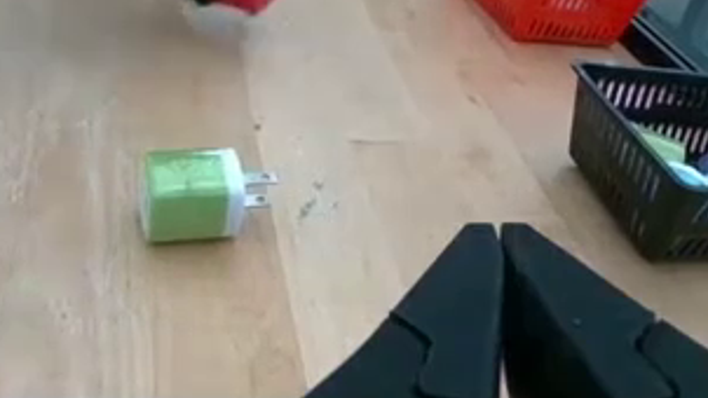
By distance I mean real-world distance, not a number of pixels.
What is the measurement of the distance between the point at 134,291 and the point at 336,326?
0.071m

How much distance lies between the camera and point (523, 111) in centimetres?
44.4

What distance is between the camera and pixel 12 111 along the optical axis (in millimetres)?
342

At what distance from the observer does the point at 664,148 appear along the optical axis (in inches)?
14.87

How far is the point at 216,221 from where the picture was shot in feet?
0.953

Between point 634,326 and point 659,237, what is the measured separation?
0.288m

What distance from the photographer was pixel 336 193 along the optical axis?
0.342 meters

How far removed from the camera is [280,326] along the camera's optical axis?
0.903 ft

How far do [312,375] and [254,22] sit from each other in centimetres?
26.1

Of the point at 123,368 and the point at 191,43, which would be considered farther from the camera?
the point at 191,43

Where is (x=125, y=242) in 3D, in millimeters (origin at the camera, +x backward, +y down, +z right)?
(-293, 15, -83)

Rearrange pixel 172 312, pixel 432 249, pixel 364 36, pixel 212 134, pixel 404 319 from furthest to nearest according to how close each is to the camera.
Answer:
pixel 364 36
pixel 212 134
pixel 432 249
pixel 172 312
pixel 404 319

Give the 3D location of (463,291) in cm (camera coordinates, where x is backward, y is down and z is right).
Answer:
(-8.2, 1.0, 1.2)

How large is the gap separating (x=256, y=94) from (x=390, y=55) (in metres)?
0.105

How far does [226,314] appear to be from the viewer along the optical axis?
0.274 m

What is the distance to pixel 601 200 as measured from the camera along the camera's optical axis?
380 mm

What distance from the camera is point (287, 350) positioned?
0.267 metres

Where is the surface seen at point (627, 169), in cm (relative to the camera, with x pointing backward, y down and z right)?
(-34.9, -1.4, 12.8)

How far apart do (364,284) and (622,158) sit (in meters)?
0.143

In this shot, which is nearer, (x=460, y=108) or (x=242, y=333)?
(x=242, y=333)

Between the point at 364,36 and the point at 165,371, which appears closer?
the point at 165,371

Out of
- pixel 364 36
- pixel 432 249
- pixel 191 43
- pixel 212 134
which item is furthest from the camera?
pixel 364 36
